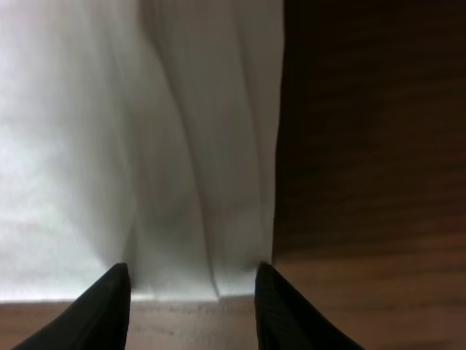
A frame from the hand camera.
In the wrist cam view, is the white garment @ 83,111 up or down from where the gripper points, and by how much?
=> up by 4.9 cm
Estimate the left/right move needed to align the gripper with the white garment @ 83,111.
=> left by 3.2 cm
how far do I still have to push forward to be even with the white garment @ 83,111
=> 1.9 cm
